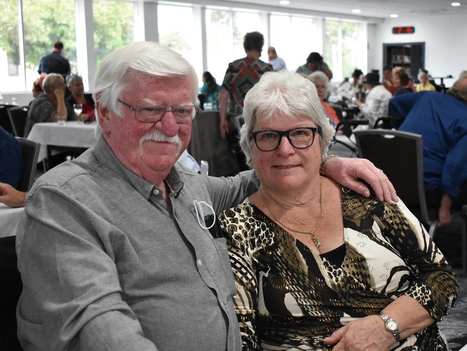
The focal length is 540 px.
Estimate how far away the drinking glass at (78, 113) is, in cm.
594.9
